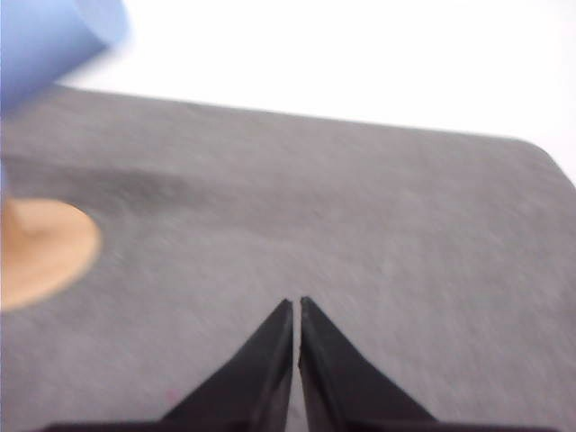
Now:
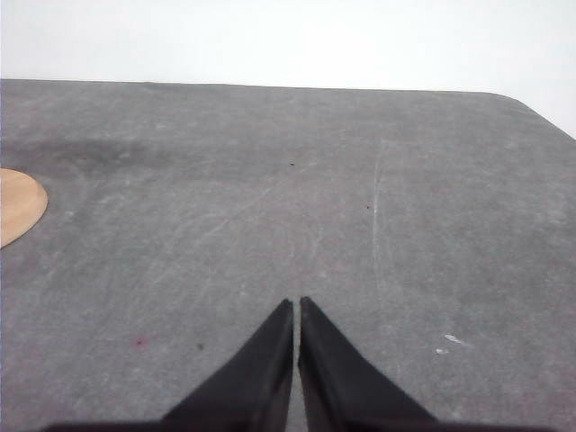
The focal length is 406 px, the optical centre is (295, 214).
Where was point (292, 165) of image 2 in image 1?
[316, 214]
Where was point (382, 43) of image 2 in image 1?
[416, 85]
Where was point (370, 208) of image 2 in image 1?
[380, 271]
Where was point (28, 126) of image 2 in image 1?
[82, 149]
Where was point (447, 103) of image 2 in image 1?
[474, 150]
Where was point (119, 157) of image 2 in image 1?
[161, 193]
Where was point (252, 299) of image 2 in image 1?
hidden
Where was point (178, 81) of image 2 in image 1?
[219, 103]
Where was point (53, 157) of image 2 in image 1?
[104, 187]
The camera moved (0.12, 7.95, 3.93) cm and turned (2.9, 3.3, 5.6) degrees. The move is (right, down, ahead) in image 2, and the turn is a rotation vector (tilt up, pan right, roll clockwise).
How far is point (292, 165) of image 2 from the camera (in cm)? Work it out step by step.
Match in image 1: (316, 214)
Lens distortion: small
Corrected for the turn = (316, 214) rotated by (-2.9, -3.3, -5.6) degrees = (294, 234)
Parallax in y = 234 - 165 = 69 px
Pixels from centre = 234 - 214 = 20 px
Depth = (focal length * move down - pixels from centre * move ahead) / parallax = (406 * 7.95 - 20 * 3.93) / 69 = (3227.7 - 78.6) / 69 = 3149.1 / 69 = 45.6 cm
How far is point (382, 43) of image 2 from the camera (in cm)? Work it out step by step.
Match in image 1: (416, 85)
Lens distortion: small
Corrected for the turn = (416, 85) rotated by (-2.9, -3.3, -5.6) degrees = (378, 99)
Parallax in y = 99 - 43 = 56 px
Pixels from centre = 99 - 214 = -115 px
Depth = (focal length * move down - pixels from centre * move ahead) / parallax = (406 * 7.95 - (-115) * 3.93) / 56 = (3227.7 - (-451.95)) / 56 = 3679.65 / 56 = 65.7 cm
